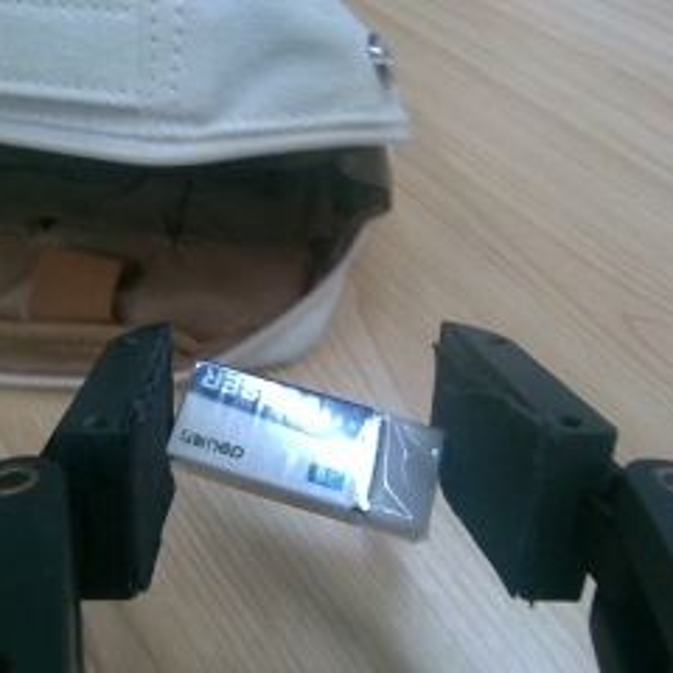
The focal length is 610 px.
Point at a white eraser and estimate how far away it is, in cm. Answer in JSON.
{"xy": [290, 444], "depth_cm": 8.1}
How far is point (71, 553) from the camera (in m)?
0.057
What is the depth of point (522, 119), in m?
0.208
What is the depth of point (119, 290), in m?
0.166
